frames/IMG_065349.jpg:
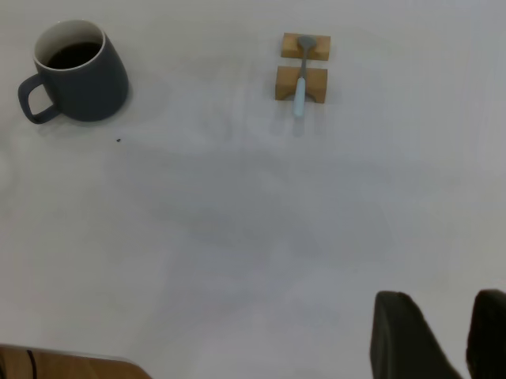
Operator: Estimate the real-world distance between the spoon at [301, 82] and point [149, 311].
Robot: 30.6 cm.
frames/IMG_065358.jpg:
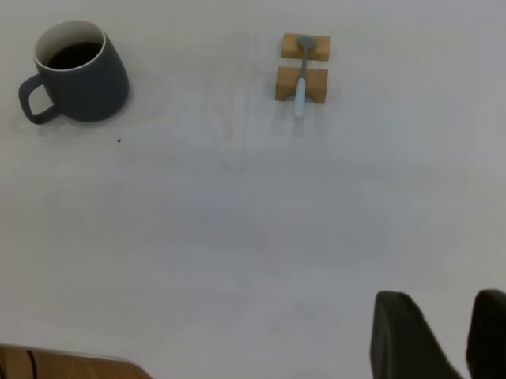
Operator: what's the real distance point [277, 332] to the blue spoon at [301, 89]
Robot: 27.6 cm.
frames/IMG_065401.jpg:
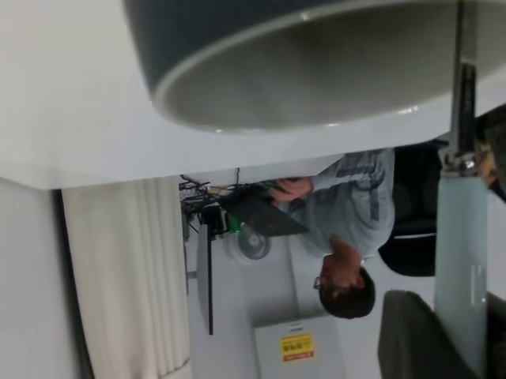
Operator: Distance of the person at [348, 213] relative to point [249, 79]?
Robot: 180.2 cm.
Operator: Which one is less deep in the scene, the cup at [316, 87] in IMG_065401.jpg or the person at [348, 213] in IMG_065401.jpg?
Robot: The cup.
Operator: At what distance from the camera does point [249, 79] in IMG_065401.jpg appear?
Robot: 13.3 cm.
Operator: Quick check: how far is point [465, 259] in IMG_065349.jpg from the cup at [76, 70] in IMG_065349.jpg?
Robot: 44.2 cm.
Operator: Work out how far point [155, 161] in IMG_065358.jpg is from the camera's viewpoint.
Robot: 54.3 cm.
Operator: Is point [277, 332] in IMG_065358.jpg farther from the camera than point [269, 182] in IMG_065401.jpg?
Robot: No.
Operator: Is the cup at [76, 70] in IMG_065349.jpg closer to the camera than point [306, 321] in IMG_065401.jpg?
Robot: Yes.
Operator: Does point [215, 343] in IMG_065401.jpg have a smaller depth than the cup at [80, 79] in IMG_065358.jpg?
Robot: No.
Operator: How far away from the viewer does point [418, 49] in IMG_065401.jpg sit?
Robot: 13.1 cm.
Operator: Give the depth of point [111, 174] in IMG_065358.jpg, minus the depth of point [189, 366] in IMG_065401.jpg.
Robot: -30.8 cm.
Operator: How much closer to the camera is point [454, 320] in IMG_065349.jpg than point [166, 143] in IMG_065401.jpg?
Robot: 7.3 cm.
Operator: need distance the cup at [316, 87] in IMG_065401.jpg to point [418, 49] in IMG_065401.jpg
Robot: 2.9 cm.
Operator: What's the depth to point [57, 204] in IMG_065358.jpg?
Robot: 51.7 cm.
